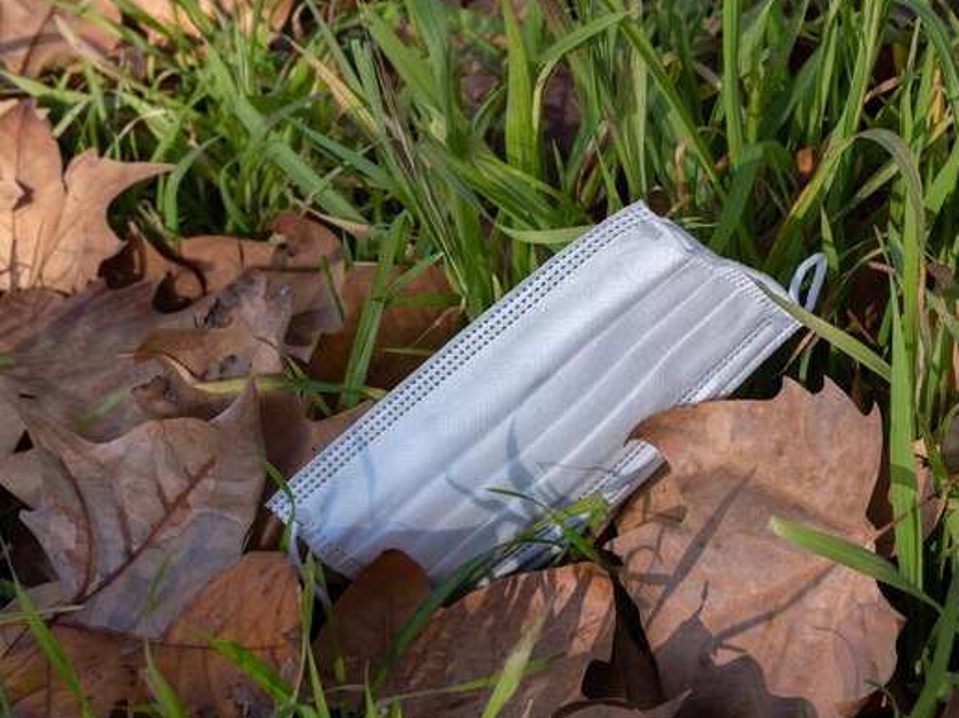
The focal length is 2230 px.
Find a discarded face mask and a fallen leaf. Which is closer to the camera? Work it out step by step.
Discarded face mask: pixel (542, 397), depth ≈ 77.0 cm
Fallen leaf: pixel (238, 256), depth ≈ 92.2 cm
Comparison: 77.0 < 92.2
Answer: discarded face mask
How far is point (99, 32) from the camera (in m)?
1.047
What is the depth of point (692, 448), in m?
0.753
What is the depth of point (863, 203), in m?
0.859
